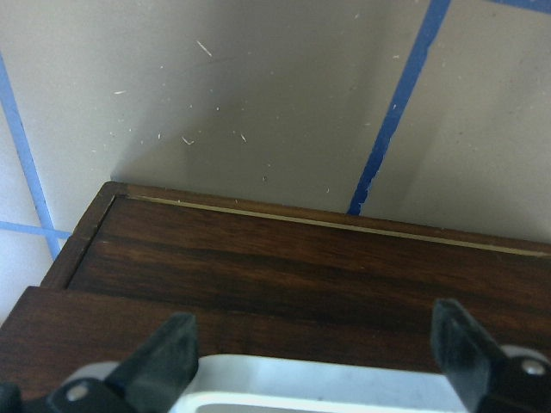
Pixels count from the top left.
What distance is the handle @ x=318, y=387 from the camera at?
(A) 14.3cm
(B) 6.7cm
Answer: A
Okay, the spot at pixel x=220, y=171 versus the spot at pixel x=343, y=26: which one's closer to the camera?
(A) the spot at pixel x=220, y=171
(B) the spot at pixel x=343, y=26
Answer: B
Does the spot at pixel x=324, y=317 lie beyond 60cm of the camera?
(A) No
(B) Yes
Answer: A
